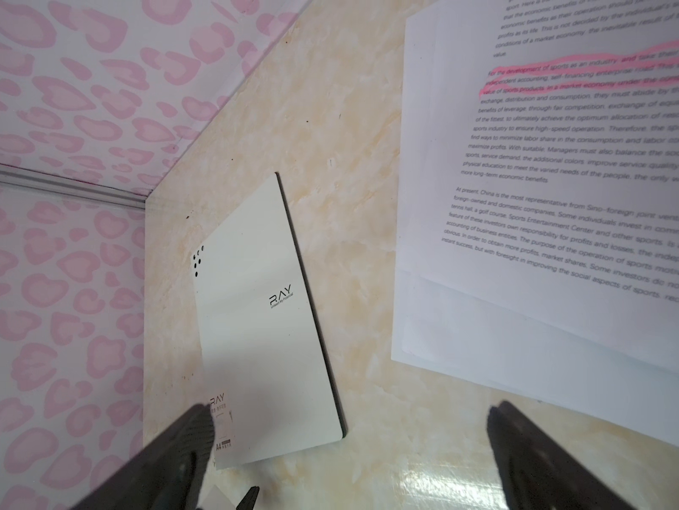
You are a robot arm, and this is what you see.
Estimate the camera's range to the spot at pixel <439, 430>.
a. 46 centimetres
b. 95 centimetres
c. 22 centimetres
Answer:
c
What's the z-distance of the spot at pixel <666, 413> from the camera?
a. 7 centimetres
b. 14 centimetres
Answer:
b
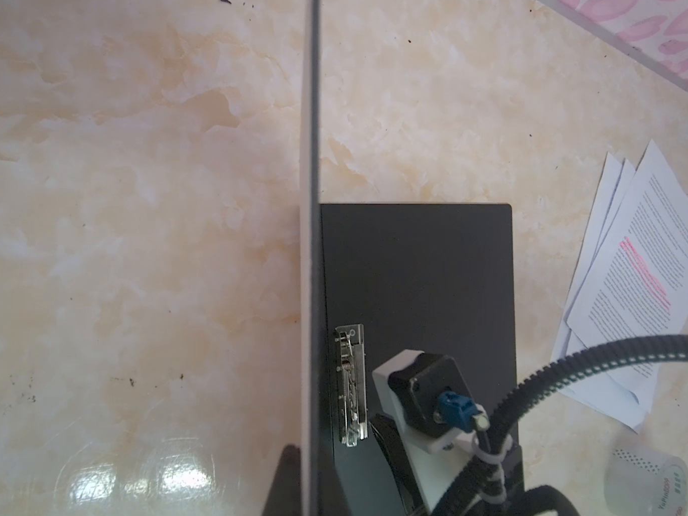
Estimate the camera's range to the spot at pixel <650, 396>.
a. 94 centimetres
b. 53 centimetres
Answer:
b
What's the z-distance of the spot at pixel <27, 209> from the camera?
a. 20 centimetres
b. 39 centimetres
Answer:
a
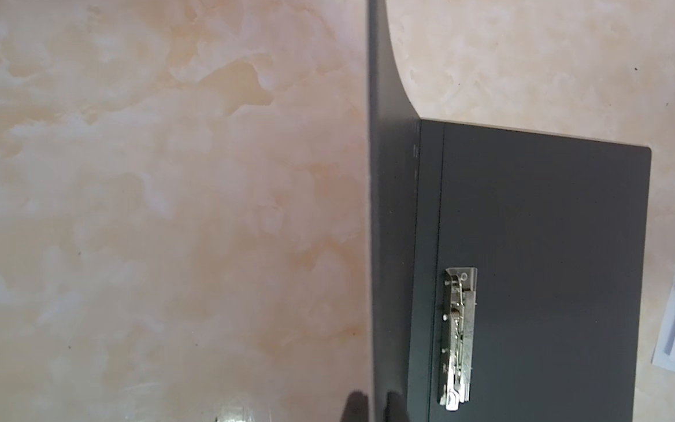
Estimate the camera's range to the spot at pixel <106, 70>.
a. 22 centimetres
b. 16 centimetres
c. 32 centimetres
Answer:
a
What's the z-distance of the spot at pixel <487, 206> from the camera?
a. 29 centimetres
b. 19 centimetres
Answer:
a
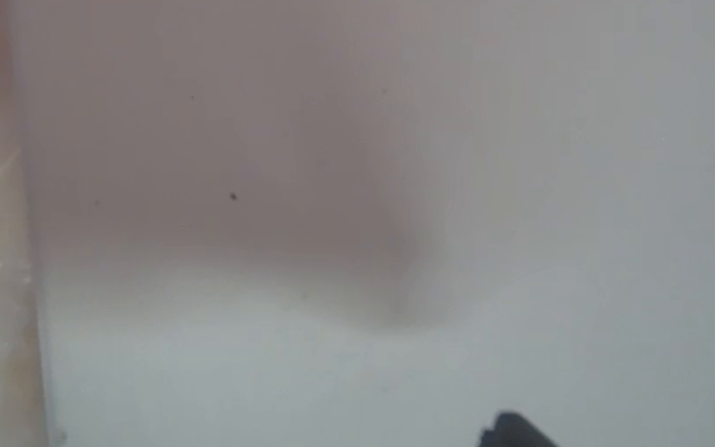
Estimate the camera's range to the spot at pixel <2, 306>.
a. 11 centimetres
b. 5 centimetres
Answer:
a
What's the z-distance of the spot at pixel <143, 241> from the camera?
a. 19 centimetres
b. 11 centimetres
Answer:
b
